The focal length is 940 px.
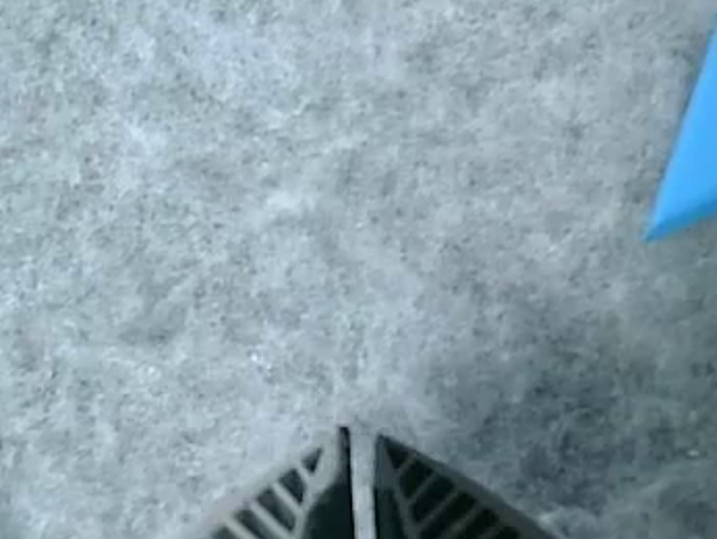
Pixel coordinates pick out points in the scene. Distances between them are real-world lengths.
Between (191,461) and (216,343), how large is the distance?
0.02m

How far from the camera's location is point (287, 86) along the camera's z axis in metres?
0.16

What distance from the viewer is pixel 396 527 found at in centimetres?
11.2

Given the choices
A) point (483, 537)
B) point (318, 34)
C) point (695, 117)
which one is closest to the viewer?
point (483, 537)

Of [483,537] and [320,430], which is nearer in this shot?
[483,537]

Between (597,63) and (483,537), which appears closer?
(483,537)

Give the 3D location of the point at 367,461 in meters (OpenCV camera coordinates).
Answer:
(0.001, 0.029, 0.141)

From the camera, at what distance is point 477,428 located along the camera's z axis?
138 mm

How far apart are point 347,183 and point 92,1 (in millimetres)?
59

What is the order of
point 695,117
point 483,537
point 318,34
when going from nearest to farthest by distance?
point 483,537, point 695,117, point 318,34

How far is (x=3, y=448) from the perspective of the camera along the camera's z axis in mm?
163

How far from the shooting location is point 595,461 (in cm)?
13.1

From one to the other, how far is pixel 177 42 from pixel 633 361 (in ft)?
0.31

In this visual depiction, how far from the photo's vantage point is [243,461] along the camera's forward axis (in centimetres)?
14.8

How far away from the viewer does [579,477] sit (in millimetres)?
132

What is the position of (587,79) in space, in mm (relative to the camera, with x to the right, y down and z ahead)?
(35, -29, 143)

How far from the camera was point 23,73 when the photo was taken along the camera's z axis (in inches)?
6.89

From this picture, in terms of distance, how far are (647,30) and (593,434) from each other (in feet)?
0.20

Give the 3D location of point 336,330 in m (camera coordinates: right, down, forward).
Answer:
(-0.003, 0.010, 0.147)

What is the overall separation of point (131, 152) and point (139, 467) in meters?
0.05

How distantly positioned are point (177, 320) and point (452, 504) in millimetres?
65

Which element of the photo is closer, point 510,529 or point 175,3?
point 510,529

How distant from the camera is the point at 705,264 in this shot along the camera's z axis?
0.432ft
